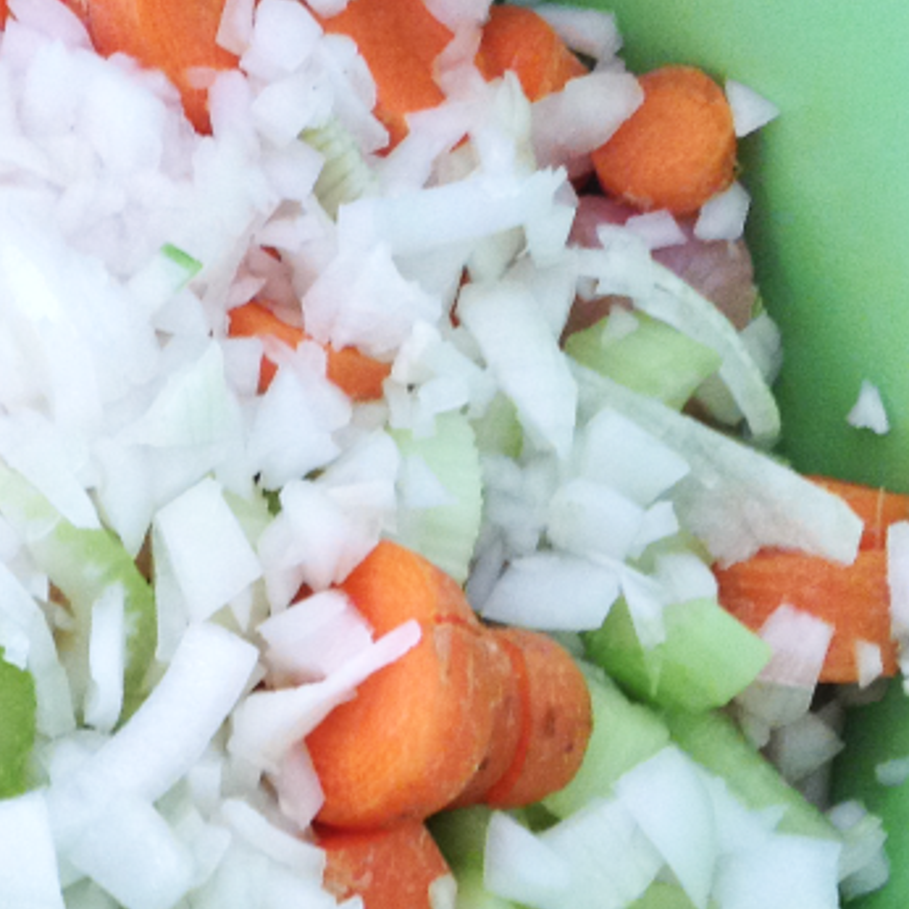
What length does the sliced carrot at (x=408, y=700) have? Tell me briefly. Answer: In real life, the sliced carrot at (x=408, y=700) is about 2.5 centimeters long.
Depth reading at the sliced carrot at (x=408, y=700)? Tell me briefly. Answer: The depth of the sliced carrot at (x=408, y=700) is 26.2 centimeters.
